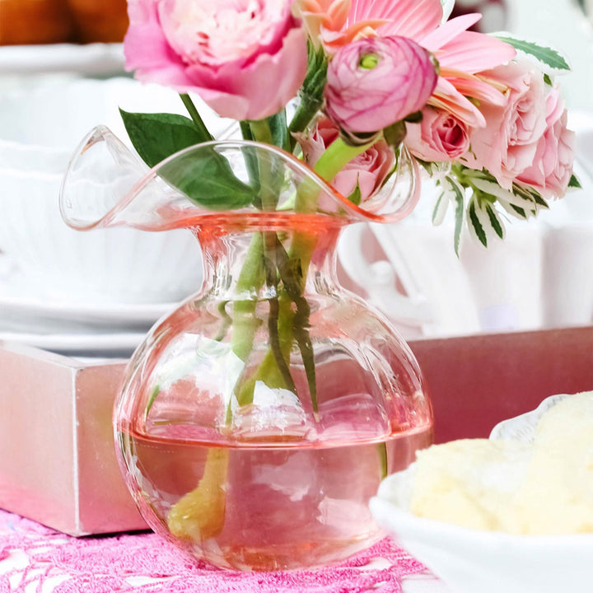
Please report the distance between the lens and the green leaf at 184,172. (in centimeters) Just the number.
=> 46.8
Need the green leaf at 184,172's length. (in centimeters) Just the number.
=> 5.4
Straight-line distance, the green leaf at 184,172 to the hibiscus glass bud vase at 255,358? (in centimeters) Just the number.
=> 6.9
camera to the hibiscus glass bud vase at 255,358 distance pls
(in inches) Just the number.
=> 19.0
